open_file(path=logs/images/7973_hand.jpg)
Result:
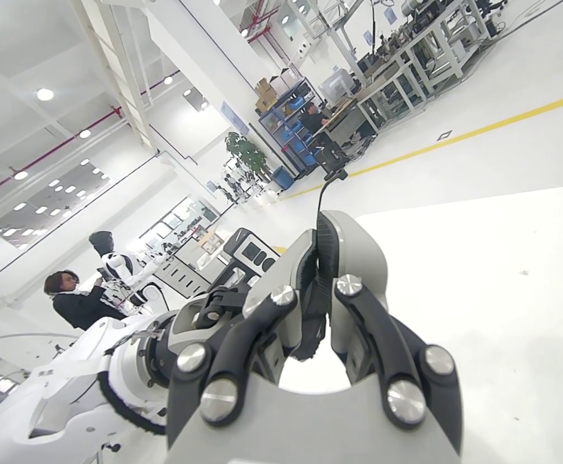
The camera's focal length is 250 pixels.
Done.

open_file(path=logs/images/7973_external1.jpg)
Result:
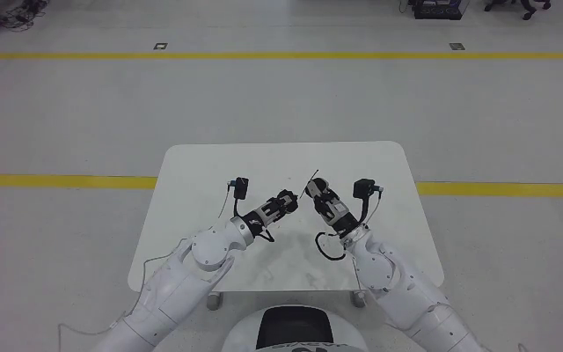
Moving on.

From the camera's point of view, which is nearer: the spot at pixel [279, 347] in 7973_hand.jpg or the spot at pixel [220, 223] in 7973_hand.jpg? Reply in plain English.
The closer one is the spot at pixel [279, 347] in 7973_hand.jpg.
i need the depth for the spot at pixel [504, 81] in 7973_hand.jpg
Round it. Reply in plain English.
Close to 205 centimeters.
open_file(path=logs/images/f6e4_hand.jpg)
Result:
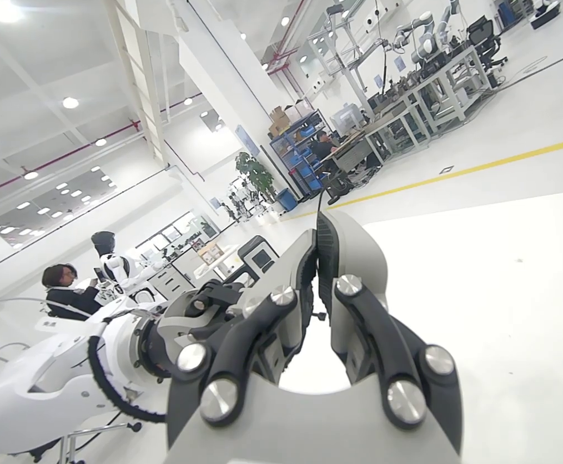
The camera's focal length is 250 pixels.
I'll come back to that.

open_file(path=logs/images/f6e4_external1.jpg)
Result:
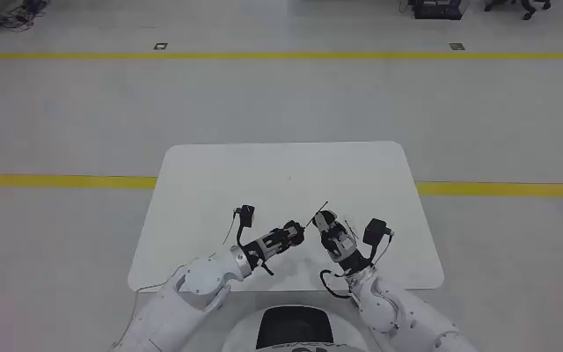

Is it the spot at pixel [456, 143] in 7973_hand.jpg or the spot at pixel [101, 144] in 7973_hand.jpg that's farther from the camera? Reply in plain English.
It would be the spot at pixel [101, 144] in 7973_hand.jpg.
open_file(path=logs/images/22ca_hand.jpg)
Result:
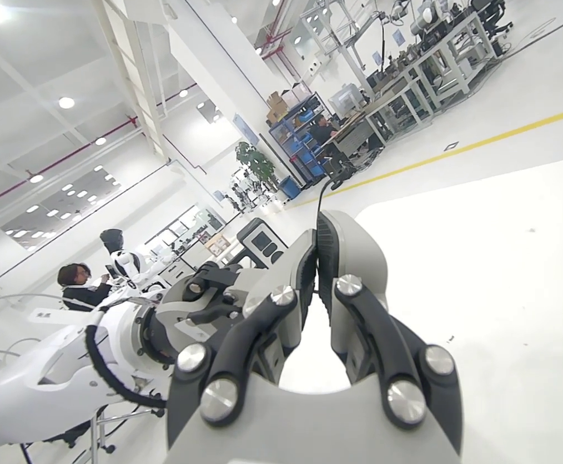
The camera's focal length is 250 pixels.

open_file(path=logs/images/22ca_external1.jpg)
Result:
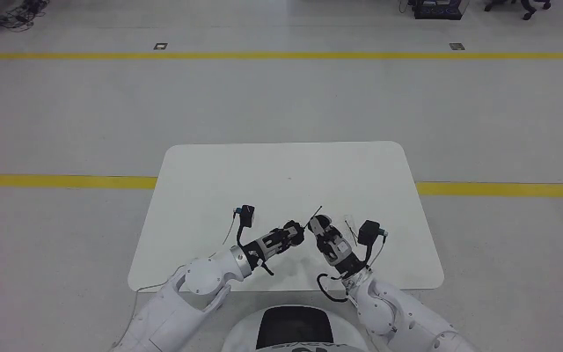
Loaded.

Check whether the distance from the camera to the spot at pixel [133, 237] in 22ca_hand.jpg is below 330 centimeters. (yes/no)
No
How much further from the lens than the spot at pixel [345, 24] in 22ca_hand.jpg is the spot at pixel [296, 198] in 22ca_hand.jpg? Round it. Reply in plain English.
156 centimeters.
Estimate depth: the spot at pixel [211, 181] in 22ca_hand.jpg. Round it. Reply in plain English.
I'd estimate 685 centimeters.
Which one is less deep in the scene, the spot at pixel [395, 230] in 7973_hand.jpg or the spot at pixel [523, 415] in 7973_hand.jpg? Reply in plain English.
It's the spot at pixel [523, 415] in 7973_hand.jpg.
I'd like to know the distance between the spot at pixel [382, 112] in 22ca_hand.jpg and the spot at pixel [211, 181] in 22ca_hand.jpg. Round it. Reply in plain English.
Best guess: 466 centimeters.
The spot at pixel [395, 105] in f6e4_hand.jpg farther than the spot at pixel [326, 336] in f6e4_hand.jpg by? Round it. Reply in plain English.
305 centimeters.
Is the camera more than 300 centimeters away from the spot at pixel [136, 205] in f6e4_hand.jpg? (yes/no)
Yes
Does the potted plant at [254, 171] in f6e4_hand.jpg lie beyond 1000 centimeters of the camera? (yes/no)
No
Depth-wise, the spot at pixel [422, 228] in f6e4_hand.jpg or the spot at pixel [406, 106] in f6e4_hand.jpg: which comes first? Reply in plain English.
That's the spot at pixel [422, 228] in f6e4_hand.jpg.
